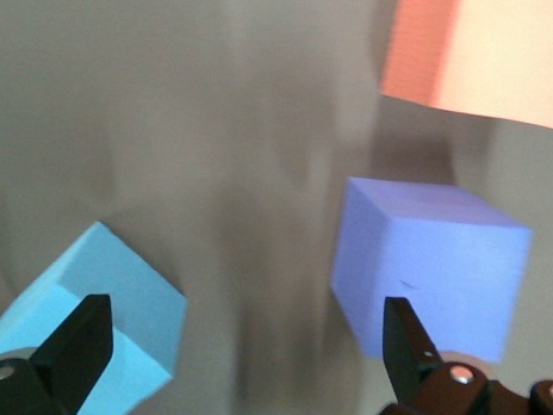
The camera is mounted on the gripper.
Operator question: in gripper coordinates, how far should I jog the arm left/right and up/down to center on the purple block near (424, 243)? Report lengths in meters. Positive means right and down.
[+0.067, -0.024]
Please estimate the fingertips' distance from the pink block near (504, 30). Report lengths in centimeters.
13.9
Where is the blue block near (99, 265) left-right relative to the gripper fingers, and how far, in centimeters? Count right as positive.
-6.3
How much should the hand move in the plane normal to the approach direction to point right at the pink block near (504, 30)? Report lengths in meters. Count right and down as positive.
[+0.092, -0.104]
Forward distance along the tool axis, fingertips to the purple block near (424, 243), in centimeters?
1.5
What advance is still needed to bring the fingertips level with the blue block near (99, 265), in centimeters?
2.8
